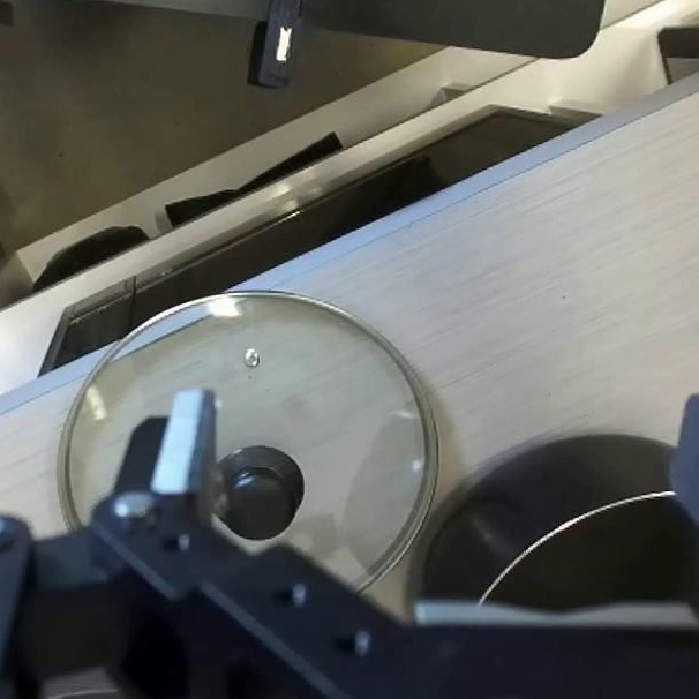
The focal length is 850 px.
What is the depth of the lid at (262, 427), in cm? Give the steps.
Actual span ≈ 24.0 cm
Opposite edges: (79, 390), (438, 464)
Apparent span = √((438 - 79)² + (464 - 390)²) = 367 px
Distance from the camera = focal length · actual span / apparent span = 850 · 24.0 / 367 = 55.6 cm
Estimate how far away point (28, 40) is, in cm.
135.3
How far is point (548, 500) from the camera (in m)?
0.515
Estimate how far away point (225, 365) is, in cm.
53.9
